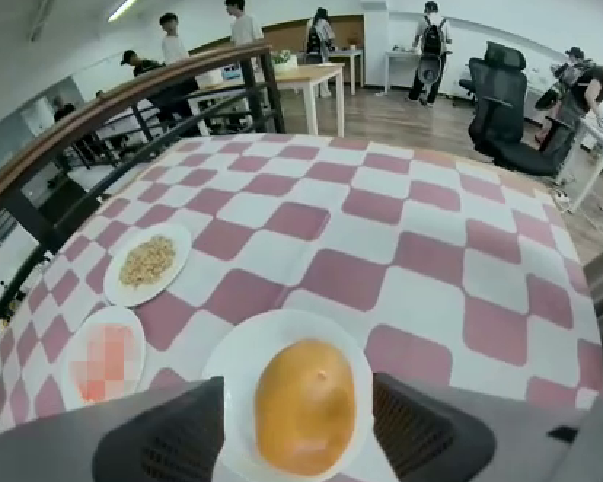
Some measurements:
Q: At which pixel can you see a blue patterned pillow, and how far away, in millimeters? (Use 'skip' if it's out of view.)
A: skip
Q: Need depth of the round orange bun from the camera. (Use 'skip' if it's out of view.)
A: 109 mm
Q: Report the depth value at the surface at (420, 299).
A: 211 mm
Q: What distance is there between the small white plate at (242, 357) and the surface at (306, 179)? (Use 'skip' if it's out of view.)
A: 301 mm
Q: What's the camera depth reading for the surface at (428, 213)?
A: 298 mm
